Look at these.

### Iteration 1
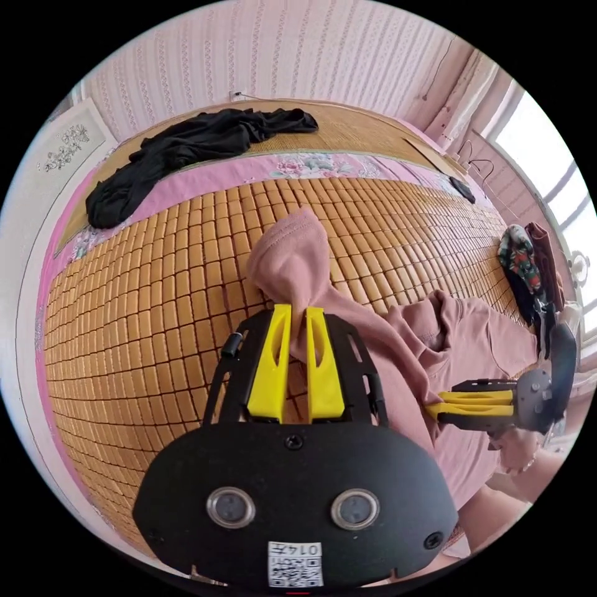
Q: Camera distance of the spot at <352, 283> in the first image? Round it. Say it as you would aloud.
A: Twenty-four centimetres.
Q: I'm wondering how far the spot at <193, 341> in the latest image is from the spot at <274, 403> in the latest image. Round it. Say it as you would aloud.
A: Seventeen centimetres.

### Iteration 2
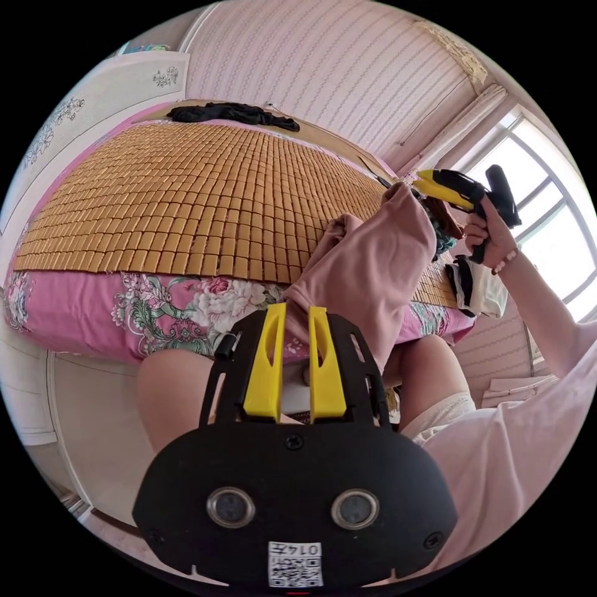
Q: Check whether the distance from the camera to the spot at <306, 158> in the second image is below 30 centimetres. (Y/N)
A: N.
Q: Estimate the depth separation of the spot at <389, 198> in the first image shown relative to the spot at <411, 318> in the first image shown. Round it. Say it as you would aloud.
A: Ten centimetres.
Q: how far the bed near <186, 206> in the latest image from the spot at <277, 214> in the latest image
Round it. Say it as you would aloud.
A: Eighteen centimetres.
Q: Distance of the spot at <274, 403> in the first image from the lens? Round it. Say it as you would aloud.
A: Six centimetres.
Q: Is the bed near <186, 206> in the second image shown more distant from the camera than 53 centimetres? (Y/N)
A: N.
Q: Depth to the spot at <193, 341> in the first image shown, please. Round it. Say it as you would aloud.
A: Nineteen centimetres.
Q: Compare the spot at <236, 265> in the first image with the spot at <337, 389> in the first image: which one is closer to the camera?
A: The spot at <337, 389> in the first image.
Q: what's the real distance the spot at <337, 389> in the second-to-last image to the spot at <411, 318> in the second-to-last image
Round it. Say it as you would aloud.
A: Twenty centimetres.
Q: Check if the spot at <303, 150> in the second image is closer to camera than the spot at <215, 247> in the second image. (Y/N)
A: N.
